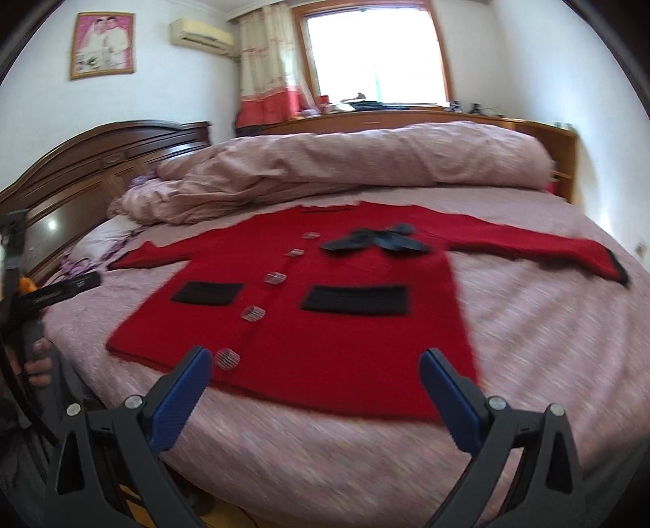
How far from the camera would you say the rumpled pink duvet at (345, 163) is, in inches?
22.5in or so.
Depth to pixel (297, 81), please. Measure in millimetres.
It's 1942mm away.
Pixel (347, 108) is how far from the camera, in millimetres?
Its depth is about 1901mm.
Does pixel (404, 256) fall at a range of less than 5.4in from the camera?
No.
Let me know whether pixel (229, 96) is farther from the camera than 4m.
No.
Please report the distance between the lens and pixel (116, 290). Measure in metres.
Looks like 0.394m.
